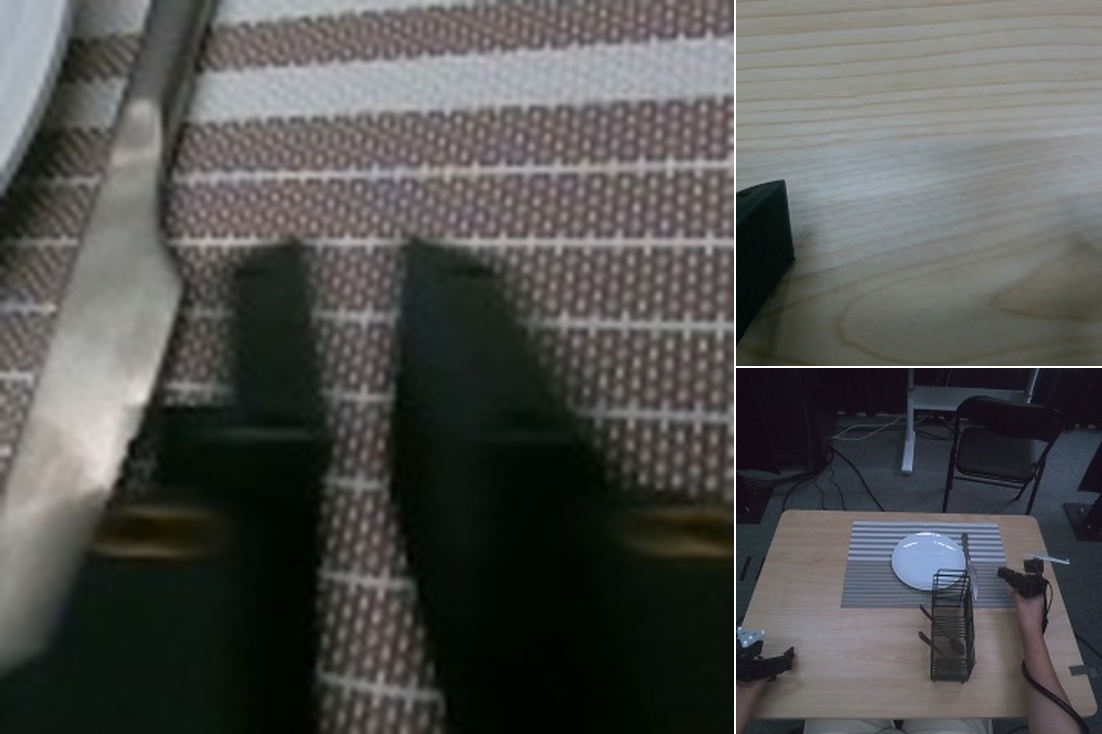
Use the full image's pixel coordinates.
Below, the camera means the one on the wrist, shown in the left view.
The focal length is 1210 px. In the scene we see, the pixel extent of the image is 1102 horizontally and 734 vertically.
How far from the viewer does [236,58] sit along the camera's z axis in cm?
20.8

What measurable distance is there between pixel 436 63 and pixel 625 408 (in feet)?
0.23

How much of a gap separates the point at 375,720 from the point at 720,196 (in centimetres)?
8.2

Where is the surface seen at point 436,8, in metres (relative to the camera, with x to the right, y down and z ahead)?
(0.011, -0.059, 0.199)

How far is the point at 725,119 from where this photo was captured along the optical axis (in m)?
0.17

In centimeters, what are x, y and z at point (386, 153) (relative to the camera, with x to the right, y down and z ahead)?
(0.3, -3.3, 18.7)

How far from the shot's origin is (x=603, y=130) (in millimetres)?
178

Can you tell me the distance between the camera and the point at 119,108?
205mm

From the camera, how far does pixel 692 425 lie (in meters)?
0.15

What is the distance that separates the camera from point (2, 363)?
18.9 centimetres

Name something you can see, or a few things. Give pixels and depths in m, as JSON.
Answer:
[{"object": "silver knife", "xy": [124, 236], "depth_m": 0.190}]

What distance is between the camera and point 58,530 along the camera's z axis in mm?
165

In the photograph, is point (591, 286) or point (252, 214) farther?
point (252, 214)

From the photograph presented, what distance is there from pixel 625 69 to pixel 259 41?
0.06m

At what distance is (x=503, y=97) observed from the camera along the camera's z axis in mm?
186

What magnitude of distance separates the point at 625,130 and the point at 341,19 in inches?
2.22

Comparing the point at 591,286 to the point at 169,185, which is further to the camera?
the point at 169,185
